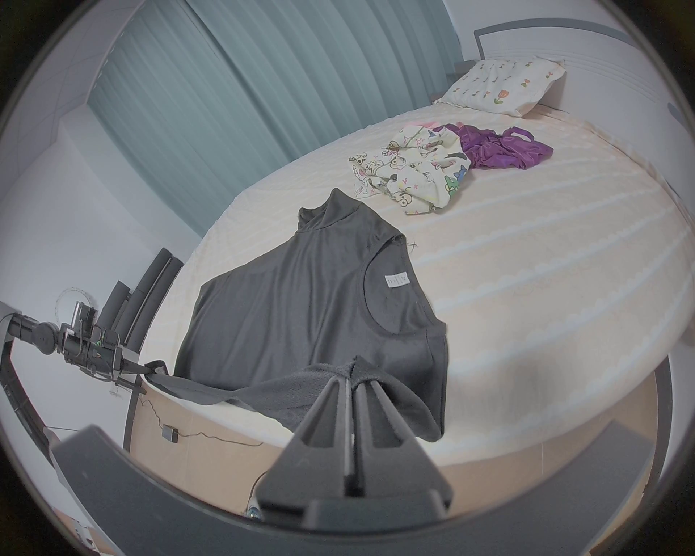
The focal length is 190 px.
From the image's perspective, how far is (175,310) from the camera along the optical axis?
58.1 centimetres

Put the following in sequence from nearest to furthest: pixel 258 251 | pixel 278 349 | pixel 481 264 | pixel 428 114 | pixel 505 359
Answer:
1. pixel 505 359
2. pixel 481 264
3. pixel 278 349
4. pixel 258 251
5. pixel 428 114

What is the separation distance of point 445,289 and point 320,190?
51.3 centimetres

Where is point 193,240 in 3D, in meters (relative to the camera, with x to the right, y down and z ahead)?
(-2.036, -0.505, 2.037)

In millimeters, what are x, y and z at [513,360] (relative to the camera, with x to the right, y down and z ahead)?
(167, 83, 140)

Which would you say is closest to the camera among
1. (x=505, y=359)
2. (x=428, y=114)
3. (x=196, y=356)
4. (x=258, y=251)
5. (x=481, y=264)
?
(x=505, y=359)

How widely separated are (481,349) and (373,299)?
147 mm

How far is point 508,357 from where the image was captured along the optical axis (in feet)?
0.472

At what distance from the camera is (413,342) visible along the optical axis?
0.639ft

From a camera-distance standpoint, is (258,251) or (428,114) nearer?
(258,251)

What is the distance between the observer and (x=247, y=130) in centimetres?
120.5

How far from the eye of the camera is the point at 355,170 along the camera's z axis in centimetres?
40.9

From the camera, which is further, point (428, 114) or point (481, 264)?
point (428, 114)

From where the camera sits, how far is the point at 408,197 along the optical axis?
1.005 feet

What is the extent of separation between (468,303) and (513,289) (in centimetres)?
6.0

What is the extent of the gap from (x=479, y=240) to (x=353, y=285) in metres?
0.201

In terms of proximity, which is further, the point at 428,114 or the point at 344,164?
the point at 428,114

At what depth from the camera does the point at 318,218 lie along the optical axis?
17.51 inches

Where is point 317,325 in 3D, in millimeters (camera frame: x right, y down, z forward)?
(-42, 69, 268)

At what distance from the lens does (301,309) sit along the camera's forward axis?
0.300 meters

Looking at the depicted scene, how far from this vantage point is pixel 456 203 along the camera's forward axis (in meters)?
0.296

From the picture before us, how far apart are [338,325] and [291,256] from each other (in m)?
0.214

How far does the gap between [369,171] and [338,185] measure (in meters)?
0.177
